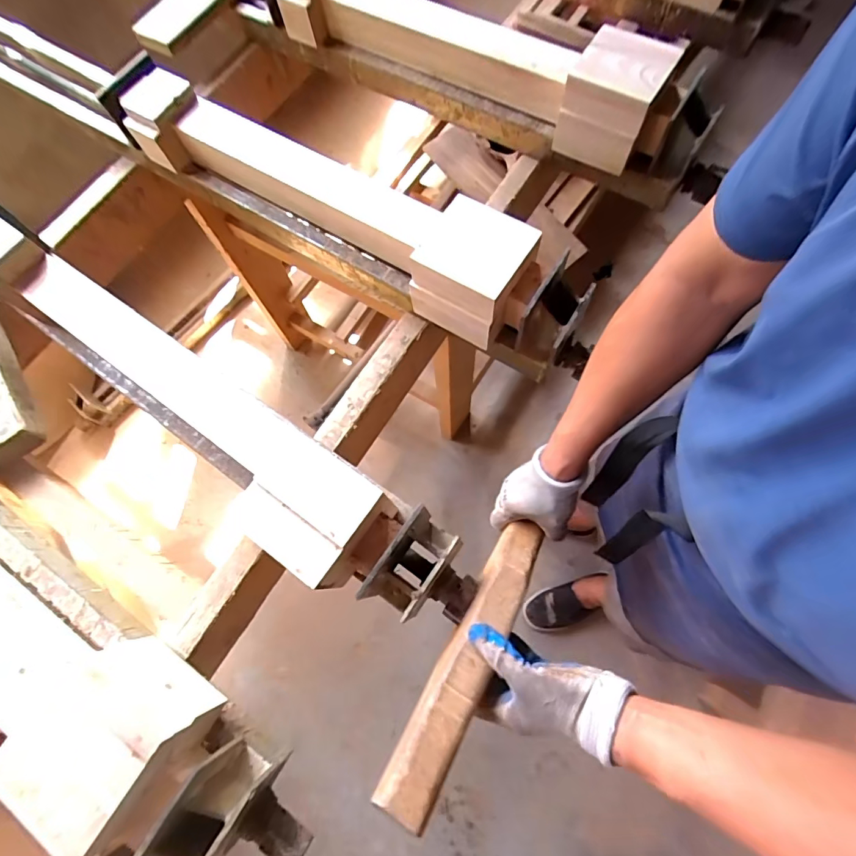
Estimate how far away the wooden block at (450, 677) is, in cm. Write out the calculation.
Edges: (527, 523), (394, 820)
Physical span ≈ 33.9 cm
Span in the image = √((527 − 394)² + (820 − 523)²) = 325 px
Focal length ≈ 450 px
Distance = focal length × physical span ÷ span in the image = 450 × 33.9 ÷ 325 = 46.9 cm
